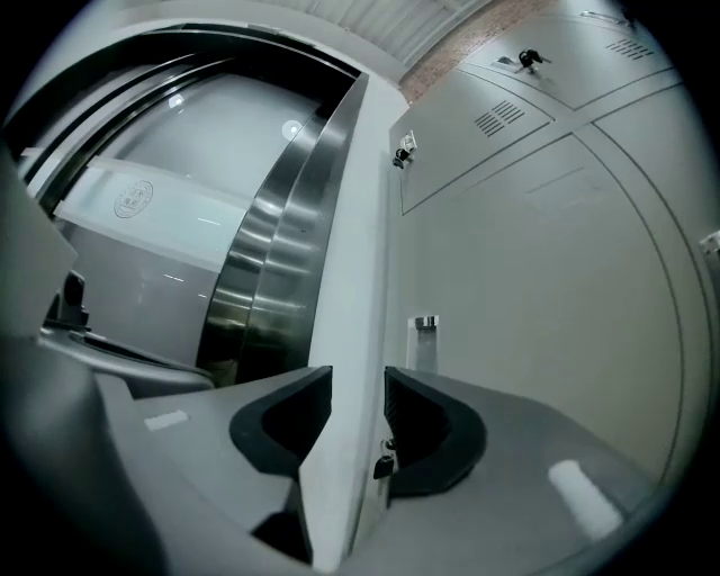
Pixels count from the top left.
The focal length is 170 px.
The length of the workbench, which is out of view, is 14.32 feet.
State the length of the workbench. The workbench is 14.32 feet long.
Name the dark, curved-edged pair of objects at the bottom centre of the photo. gripper fingers
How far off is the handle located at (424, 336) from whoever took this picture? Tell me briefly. Maybe 0.180 m.
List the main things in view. There are grey cabinet doors with vents, keys in locks, a glass panel with a round emblem, a shiny metal frame, a brick wall and a gripper.
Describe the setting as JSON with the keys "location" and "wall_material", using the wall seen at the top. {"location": "indoors", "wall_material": "brick"}
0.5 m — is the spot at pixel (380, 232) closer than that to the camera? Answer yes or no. yes
